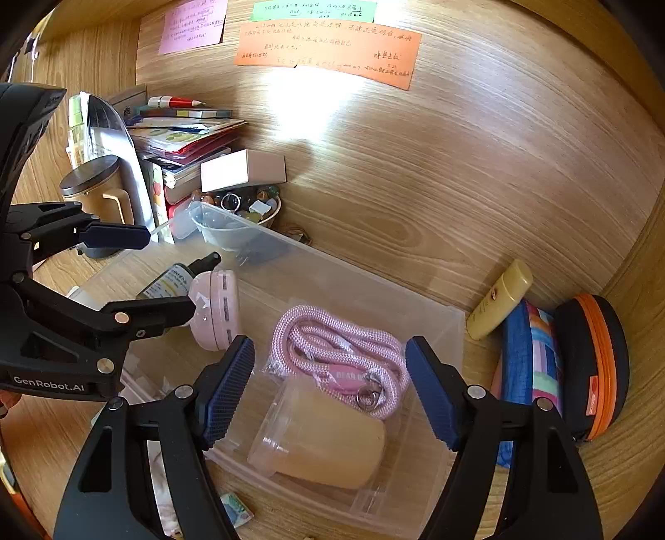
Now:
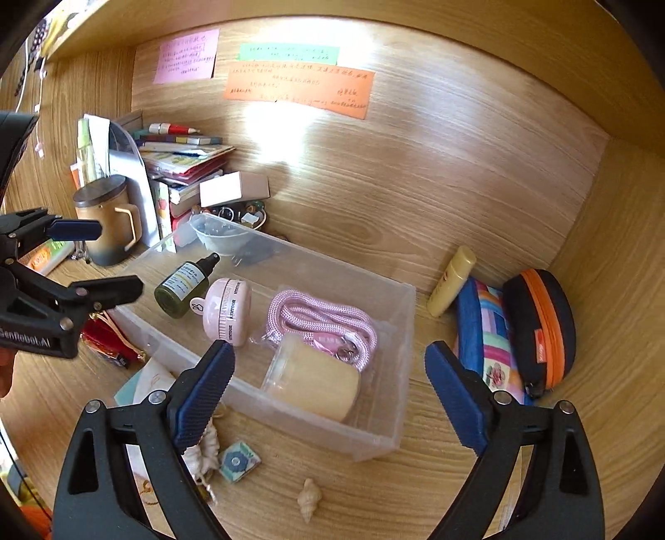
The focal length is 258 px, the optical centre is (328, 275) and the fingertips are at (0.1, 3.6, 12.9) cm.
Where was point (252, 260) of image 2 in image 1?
[262, 258]
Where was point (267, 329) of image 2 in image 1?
[270, 358]
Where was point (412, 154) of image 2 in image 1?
[466, 138]
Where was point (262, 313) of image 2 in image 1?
[268, 332]
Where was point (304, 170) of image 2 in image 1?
[330, 150]
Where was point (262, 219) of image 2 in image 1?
[275, 208]
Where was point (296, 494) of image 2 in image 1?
out of view
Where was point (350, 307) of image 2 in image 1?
[378, 331]
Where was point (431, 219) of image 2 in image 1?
[482, 222]
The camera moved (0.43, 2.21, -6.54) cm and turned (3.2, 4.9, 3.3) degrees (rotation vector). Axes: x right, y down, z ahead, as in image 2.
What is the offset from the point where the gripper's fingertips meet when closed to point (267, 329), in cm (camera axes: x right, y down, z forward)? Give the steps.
In image 1: (270, 358)
Lens distortion: small
Without the rotation = (270, 358) rotated by (-3.2, -4.9, -3.3) degrees = (250, 380)
Shift in y = 380 - 329 = 51 px
Pixels from centre = 380 - 275 = 105 px
Depth = (focal length * move down - pixels from centre * move ahead) / shift = (258 * 2.21 - 105 * (-6.54)) / 51 = (570.18 - (-686.7)) / 51 = 1256.88 / 51 = 24.6 cm
Right of the camera ≈ -6.1 cm
Down from the camera ≈ 5.3 cm
From the fingertips = (right, down, depth) - fingertips = (-6.1, 5.3, 24.6) - (0.1, 3.6, 12.9) = (-6.2, 1.7, 11.7) cm
Would the fingertips close on that exact spot? no
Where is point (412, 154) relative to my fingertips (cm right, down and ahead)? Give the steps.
In image 1: (466, 138)
Lens distortion: too large to triangulate
Depth ≈ 27.2 cm
Right of the camera ≈ 10.0 cm
Down from the camera ≈ -14.5 cm
From the fingertips = (right, down, depth) - fingertips = (10.0, -14.5, 27.2) - (0.1, 3.6, 12.9) = (9.9, -18.1, 14.3) cm
Would the fingertips close on that exact spot? no
